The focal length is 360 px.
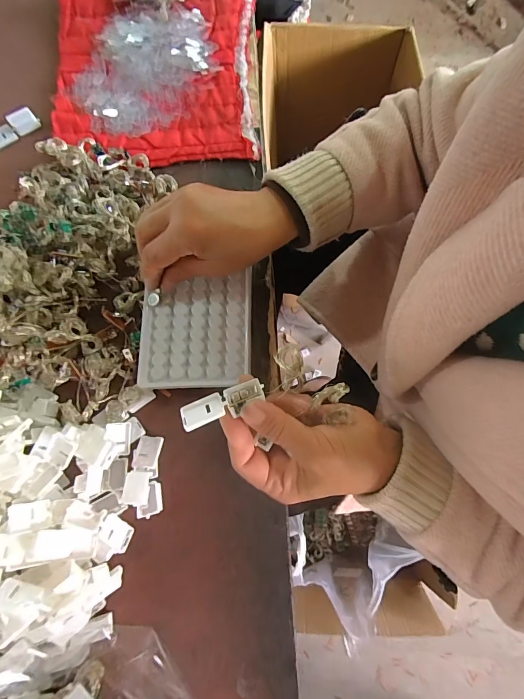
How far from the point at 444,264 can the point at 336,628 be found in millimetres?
744

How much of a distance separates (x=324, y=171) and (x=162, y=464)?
0.292m

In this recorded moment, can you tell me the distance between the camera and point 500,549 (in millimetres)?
255

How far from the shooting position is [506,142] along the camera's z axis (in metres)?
0.174

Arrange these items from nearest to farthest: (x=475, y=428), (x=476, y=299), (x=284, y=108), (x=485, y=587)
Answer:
(x=476, y=299)
(x=475, y=428)
(x=485, y=587)
(x=284, y=108)

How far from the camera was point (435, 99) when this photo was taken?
26.5 centimetres

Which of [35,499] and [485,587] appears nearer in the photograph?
[485,587]

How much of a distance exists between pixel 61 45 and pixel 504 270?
0.544 m

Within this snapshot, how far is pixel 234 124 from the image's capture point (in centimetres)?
40.0

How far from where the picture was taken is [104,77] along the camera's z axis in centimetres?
42.0

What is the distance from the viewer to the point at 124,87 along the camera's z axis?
1.346 ft

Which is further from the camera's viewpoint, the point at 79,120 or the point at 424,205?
the point at 79,120

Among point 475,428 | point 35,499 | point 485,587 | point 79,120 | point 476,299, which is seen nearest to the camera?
point 476,299

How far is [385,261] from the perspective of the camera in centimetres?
40.5

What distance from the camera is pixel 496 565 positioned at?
25.7 centimetres

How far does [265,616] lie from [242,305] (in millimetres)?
263

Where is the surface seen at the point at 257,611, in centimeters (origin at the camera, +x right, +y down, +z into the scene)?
(0.2, 21.3, 31.4)

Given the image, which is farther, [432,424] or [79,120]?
[79,120]

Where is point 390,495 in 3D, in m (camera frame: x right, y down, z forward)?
(0.096, 0.103, 0.251)

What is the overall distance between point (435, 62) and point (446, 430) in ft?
5.569

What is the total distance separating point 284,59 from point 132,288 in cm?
74.1

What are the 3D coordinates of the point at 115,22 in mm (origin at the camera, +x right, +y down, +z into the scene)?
(-168, -393, 426)

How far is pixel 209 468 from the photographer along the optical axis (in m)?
0.353
